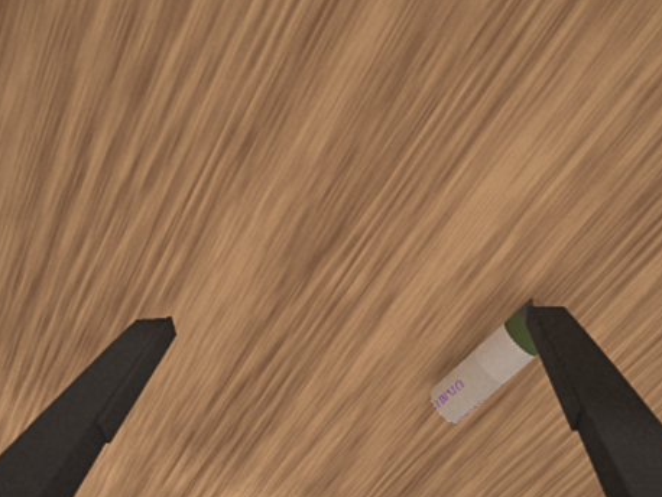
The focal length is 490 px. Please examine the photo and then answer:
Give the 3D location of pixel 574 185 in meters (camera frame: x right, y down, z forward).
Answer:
(0.073, -0.019, 0.139)

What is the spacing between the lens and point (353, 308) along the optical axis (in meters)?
0.169

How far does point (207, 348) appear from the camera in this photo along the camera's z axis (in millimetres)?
184

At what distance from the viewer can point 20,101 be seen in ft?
0.499

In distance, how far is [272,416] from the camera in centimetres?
19.5

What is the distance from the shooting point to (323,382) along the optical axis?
18.5 cm

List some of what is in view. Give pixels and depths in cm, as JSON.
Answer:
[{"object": "battery", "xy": [486, 367], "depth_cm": 15.7}]

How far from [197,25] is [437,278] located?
0.104m

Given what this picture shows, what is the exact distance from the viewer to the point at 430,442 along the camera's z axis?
0.191 metres

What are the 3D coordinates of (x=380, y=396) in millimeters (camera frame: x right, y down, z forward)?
(19, 55, 184)

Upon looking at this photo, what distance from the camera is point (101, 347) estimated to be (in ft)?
0.623

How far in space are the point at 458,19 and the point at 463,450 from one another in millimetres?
156

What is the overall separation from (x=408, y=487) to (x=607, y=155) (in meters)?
0.152

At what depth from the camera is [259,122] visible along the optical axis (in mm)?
144
